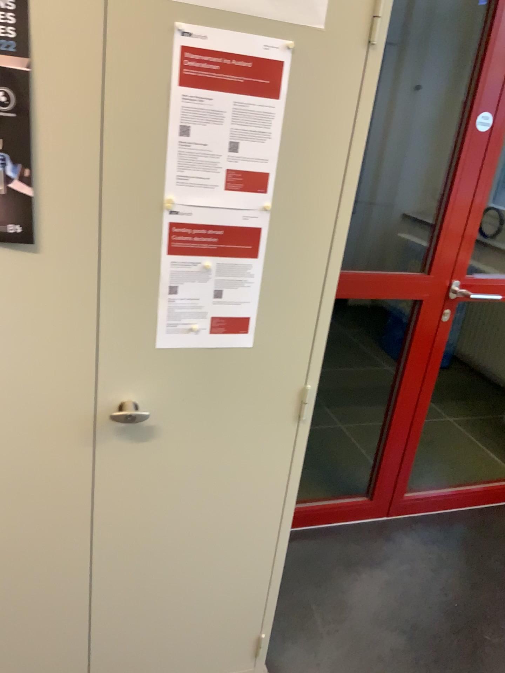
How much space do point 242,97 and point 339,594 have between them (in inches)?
68.1

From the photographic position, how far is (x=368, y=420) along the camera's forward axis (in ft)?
10.5

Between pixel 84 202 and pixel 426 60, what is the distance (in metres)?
4.37

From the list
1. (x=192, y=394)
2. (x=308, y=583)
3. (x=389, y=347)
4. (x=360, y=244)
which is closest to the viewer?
(x=192, y=394)

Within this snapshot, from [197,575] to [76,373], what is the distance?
0.66 metres

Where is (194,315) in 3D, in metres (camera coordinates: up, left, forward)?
(0.03, 0.12, 1.16)

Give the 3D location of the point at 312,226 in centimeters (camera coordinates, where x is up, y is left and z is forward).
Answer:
(21, -13, 115)

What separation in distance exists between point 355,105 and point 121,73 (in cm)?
43

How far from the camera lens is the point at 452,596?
2.08 meters

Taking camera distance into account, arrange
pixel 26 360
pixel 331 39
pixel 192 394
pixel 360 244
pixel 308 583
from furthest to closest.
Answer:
1. pixel 360 244
2. pixel 308 583
3. pixel 192 394
4. pixel 26 360
5. pixel 331 39

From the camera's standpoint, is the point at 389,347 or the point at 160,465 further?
the point at 389,347

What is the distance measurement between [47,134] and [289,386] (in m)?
0.72

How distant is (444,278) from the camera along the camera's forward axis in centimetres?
205

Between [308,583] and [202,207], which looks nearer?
[202,207]

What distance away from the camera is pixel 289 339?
4.08 feet

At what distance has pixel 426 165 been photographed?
4.64m

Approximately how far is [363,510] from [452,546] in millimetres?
390

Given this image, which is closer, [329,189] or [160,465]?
[329,189]

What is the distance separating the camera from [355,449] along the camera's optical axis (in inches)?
115

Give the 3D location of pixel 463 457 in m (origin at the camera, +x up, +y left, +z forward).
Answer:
(-0.67, -1.11, 2.95)

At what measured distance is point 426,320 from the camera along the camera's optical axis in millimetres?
2104

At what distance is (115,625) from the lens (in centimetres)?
143

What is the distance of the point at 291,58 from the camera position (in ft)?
3.31
